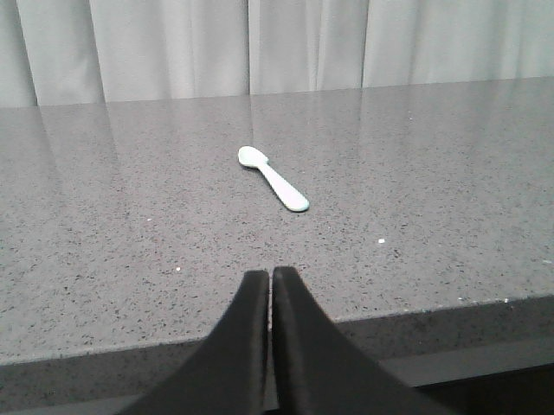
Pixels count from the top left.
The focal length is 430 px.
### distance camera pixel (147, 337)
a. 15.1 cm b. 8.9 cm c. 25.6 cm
c

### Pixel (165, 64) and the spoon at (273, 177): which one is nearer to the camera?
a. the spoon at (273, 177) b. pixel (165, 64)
a

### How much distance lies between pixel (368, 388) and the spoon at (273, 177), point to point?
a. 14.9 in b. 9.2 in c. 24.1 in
a

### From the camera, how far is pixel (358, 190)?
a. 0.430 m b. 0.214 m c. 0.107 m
a

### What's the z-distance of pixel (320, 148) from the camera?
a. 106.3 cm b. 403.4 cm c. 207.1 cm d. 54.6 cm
d

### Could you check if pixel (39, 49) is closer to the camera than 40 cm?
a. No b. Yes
a

